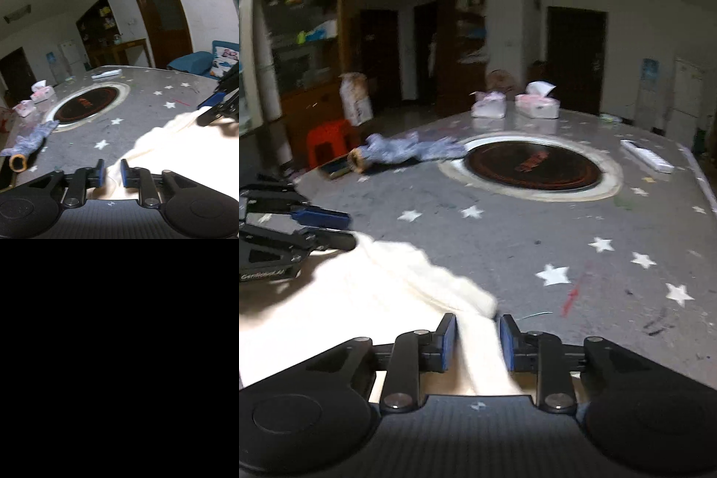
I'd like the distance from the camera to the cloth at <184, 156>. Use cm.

About 16.4cm.

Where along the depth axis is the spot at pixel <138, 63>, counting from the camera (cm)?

About 277.1cm.

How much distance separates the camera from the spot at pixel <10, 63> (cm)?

About 311.4cm.

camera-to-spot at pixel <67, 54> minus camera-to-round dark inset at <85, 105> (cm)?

About 336.8cm.

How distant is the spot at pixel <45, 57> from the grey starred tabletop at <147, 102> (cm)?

About 473.3cm.

